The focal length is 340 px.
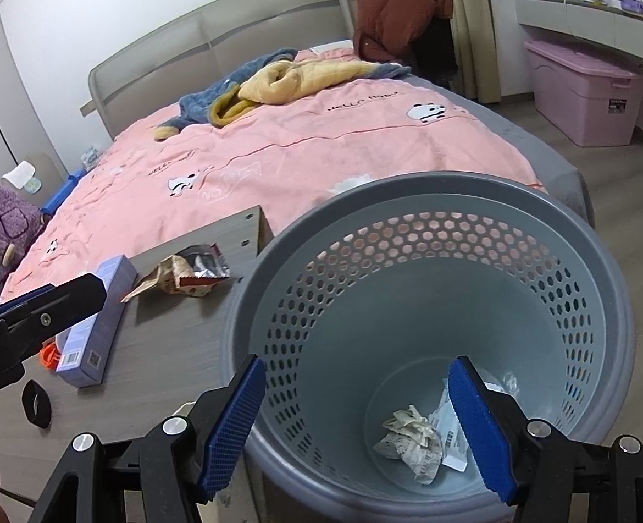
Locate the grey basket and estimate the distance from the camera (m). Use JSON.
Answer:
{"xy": [605, 291], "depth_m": 0.146}

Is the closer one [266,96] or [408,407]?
[408,407]

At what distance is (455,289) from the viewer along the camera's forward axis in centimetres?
32.6

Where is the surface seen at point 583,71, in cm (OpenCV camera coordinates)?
(112.6, -87.7, 97.9)

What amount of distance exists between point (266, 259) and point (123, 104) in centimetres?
239.1

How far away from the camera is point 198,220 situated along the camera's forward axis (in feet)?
1.773

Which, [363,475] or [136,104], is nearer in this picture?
[363,475]

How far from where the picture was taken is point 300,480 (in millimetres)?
132

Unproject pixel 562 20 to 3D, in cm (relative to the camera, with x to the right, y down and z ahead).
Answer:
(118.0, -128.0, 105.7)

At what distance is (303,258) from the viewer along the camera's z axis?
282 millimetres

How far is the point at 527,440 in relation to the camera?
0.062 metres

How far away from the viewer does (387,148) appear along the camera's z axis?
1.768 feet

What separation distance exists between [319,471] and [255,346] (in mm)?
101

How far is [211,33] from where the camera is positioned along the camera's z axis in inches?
68.86

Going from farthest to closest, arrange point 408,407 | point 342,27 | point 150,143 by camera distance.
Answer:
point 342,27, point 150,143, point 408,407

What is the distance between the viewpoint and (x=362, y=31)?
132.7 centimetres

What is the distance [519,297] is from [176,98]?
2.339 m

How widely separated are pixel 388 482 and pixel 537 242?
298mm
